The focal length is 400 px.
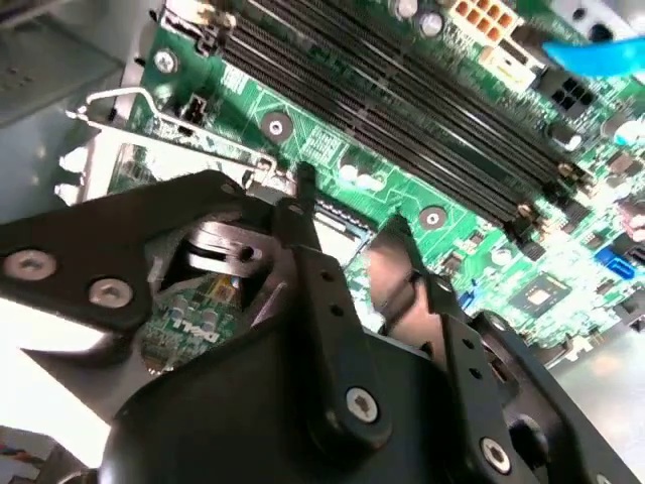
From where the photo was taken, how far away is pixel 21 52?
0.384ft

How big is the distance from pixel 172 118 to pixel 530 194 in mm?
138

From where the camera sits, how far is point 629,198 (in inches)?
6.26

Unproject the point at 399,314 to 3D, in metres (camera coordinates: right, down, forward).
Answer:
(0.024, 0.023, 0.122)

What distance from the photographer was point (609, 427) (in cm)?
23.4

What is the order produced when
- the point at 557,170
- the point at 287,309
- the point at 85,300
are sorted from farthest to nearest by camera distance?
the point at 557,170
the point at 287,309
the point at 85,300

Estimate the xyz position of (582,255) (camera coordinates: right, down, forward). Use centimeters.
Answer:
(11.6, 0.7, 17.7)

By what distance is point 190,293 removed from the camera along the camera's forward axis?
19.8 cm

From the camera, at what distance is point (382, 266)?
142 mm

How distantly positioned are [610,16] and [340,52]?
0.09 metres

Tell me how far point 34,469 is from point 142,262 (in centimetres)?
13.6

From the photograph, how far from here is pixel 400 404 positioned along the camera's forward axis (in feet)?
0.25

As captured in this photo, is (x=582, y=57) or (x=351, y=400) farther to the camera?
(x=582, y=57)

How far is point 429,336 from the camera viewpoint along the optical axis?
3.96 inches

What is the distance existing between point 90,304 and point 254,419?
0.03 m

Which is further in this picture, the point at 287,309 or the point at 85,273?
the point at 287,309

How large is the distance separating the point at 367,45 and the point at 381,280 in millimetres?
77

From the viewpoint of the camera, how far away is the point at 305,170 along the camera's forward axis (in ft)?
0.47

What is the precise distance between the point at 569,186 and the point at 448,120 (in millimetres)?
51

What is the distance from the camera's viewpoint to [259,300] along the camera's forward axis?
10.4 cm

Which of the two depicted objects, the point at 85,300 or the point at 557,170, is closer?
the point at 85,300

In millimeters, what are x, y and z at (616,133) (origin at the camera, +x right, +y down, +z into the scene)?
(103, -37, 138)

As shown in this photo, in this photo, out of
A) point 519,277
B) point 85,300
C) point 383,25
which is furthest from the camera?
point 519,277
